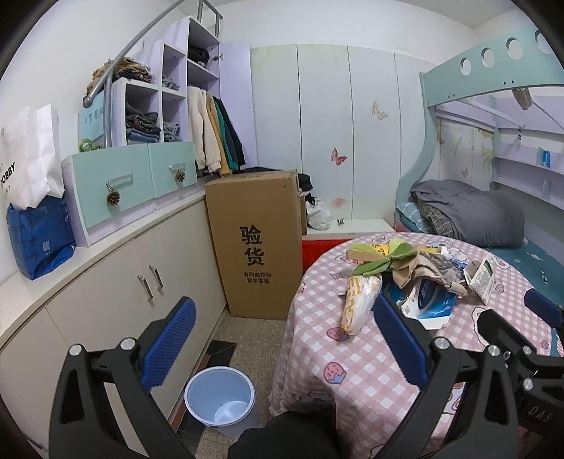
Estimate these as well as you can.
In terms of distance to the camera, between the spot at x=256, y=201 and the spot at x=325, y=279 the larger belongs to the spot at x=256, y=201.
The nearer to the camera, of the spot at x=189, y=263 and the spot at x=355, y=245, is the spot at x=355, y=245.
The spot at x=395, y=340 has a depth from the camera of 3.2 in.
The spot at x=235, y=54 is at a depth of 47.9 in.
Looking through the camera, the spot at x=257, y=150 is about 61.6 in away.
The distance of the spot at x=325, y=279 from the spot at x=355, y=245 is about 3.3 in.
